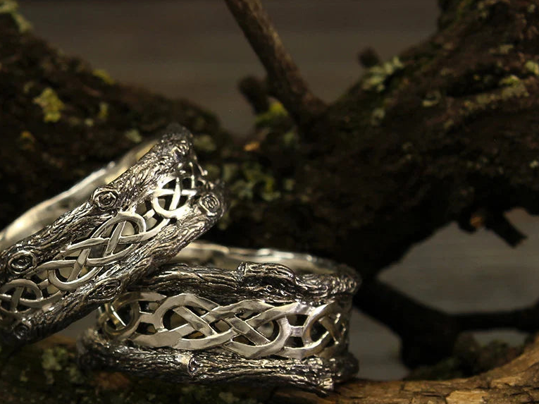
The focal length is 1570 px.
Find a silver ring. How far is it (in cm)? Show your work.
Position in the image: (232, 319)
Edge pixels: (81, 338), (349, 314)
Size in pixels = sqrt((349 - 81)^2 + (338 - 314)^2) = 269 px
Actual size ≈ 2.2 cm
Distance from the camera = focal length * actual size / size in pixels = 1570 * 2.2 / 269 = 12.8 cm
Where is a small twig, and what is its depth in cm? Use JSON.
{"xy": [243, 8], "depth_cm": 13.9}
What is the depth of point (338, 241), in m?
0.152
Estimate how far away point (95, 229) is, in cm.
13.1
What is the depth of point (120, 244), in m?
0.131
